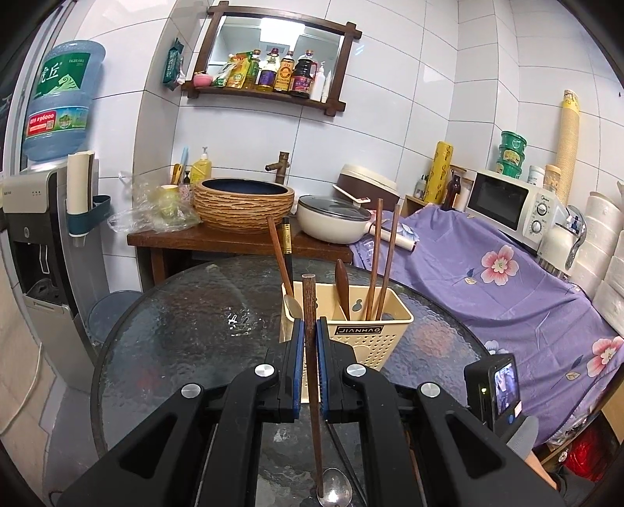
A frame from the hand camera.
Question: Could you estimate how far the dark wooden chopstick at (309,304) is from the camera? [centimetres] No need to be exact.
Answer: It's 12 cm away.

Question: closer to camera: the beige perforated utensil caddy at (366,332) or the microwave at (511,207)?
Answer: Looks like the beige perforated utensil caddy.

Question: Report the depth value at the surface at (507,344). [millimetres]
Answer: 537 mm from the camera.

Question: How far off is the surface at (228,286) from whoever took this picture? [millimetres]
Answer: 511 mm or so.

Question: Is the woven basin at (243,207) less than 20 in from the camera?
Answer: No.

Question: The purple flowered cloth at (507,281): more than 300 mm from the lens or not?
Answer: Yes.

